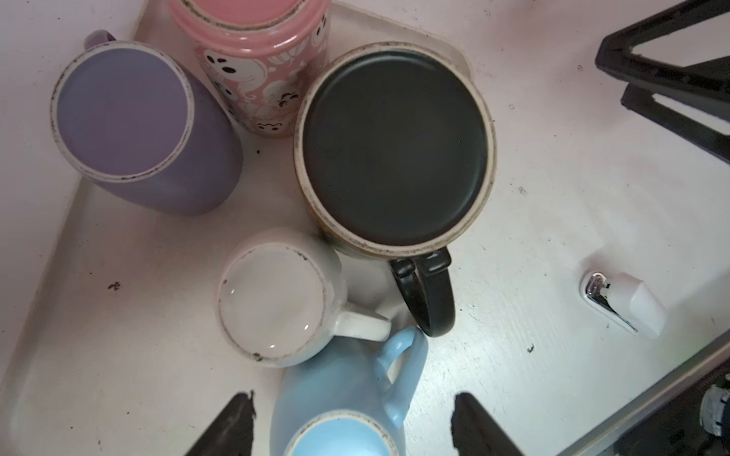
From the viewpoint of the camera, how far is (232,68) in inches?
6.85

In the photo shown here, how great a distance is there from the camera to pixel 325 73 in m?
0.17

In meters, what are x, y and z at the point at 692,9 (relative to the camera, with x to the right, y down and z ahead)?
(0.151, -0.095, 0.162)

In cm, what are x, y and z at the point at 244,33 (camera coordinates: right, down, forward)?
(-5.7, -8.6, 15.7)

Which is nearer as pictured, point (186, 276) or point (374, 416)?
point (374, 416)

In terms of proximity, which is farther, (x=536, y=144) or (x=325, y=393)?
(x=536, y=144)

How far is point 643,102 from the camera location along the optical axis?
22.7 centimetres

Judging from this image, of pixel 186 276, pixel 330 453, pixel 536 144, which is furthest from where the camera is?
pixel 536 144

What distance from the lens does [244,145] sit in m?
0.27

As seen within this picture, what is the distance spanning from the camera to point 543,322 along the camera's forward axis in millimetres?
289

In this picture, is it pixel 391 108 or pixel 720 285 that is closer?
pixel 391 108

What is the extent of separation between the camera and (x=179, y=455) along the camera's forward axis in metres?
0.24

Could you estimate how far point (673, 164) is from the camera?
0.32 meters

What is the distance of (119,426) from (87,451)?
0.98 inches

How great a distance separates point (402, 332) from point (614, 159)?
0.24m

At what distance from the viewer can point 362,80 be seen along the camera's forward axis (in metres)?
0.17

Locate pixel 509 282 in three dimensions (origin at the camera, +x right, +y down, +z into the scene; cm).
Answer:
(11.9, 4.2, 28.9)

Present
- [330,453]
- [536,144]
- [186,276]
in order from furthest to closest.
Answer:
[536,144] > [186,276] > [330,453]

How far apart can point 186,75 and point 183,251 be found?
0.413 feet

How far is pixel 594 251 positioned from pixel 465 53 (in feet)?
0.64

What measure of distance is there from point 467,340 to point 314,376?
143 mm

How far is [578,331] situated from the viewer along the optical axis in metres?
0.29

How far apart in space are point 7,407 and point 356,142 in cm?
29.3
